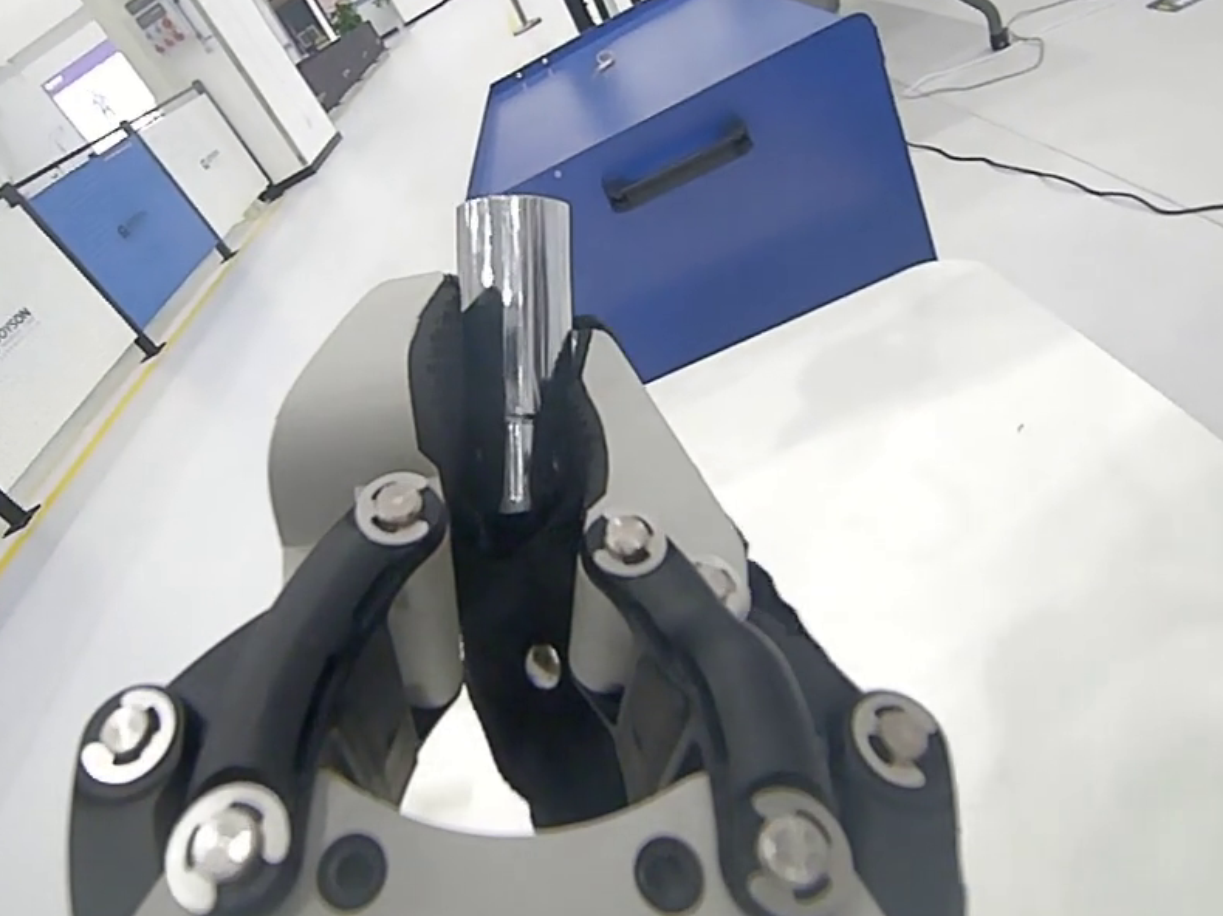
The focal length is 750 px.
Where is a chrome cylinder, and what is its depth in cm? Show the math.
Location: (513, 328)
Opposite edges: (511, 195), (521, 513)
Apparent size = sqrt((521 - 511)^2 + (513 - 195)^2) = 318 px
Physical size: about 5.2 cm
Depth = focal length * physical size / apparent size = 750 * 5.2 / 318 = 12.3 cm
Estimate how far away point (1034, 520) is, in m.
0.427
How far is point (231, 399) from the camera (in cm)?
305.8
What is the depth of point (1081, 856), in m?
0.297
